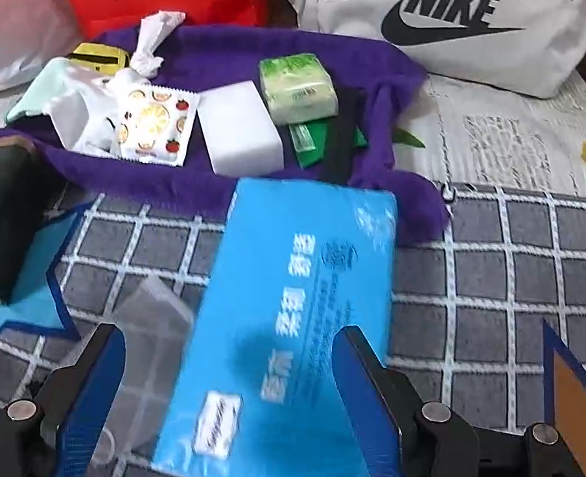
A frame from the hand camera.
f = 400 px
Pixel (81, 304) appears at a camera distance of 236 millimetres.
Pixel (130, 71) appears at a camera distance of 301 millimetres.
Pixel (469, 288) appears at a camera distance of 231 millimetres.
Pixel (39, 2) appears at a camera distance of 351 millimetres.
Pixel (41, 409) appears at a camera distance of 66 millimetres.
